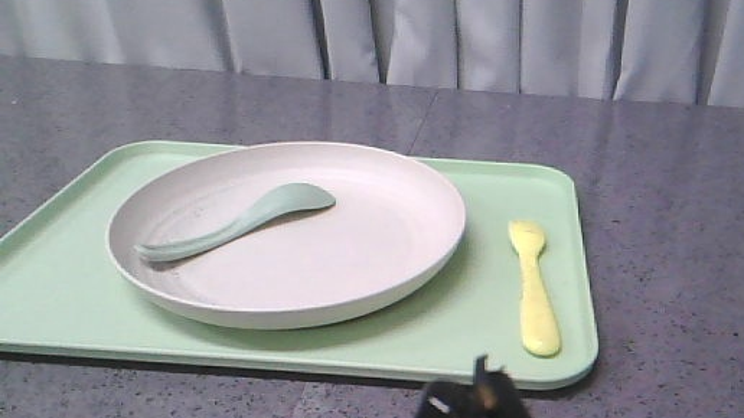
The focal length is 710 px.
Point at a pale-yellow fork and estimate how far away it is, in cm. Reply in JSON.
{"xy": [532, 284], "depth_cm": 44.8}
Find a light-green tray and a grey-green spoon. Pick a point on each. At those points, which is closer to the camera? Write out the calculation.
Light-green tray: pixel (58, 284), depth ≈ 44.2 cm
Grey-green spoon: pixel (238, 221), depth ≈ 49.1 cm
Depths: 44.2 < 49.1
Closer to the camera: light-green tray
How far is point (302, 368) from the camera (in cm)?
37.0
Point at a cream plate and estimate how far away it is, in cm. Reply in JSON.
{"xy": [290, 231], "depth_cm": 49.6}
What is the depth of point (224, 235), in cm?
47.8
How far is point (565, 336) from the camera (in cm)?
41.0
